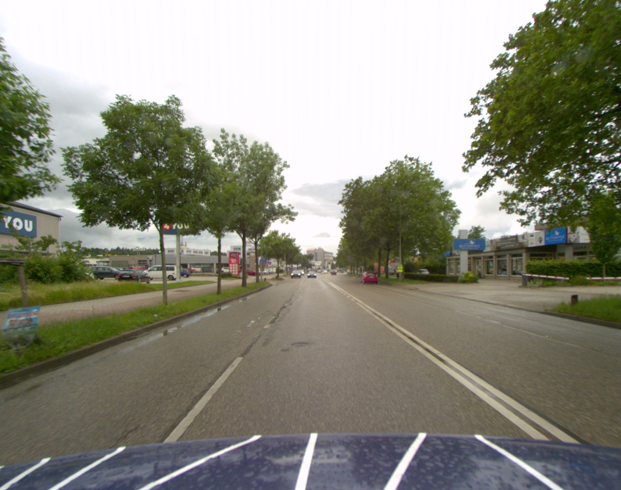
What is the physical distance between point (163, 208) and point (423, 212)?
95.5 ft

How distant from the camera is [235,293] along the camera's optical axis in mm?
20216

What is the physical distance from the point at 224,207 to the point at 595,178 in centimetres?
1624

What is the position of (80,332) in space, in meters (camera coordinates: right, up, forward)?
(-5.17, -1.99, 7.15)

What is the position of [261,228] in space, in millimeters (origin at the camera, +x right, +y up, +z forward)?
(-4699, 1506, 31451)

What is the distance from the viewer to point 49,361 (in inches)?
224

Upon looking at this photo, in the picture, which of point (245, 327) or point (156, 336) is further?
point (245, 327)

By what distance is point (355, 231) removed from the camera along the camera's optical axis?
41.5 m

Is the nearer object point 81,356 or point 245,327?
point 81,356

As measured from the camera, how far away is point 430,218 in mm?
34975

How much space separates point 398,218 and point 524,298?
67.4ft

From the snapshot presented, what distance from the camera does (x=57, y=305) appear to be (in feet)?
46.0

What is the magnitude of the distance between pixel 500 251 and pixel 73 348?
44195 millimetres

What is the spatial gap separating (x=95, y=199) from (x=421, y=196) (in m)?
31.6

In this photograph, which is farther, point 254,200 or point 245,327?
point 254,200

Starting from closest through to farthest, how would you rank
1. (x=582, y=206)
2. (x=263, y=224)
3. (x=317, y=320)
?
(x=317, y=320)
(x=582, y=206)
(x=263, y=224)

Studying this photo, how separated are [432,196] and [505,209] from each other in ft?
68.7

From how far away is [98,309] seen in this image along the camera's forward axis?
13.3m

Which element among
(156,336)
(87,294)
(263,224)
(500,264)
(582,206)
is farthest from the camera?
(500,264)

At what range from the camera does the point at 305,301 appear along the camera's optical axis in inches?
665

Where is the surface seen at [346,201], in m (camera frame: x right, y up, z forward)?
(4.68, 5.56, 42.14)

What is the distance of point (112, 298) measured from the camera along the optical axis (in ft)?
58.3

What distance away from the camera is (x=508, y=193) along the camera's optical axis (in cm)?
1513
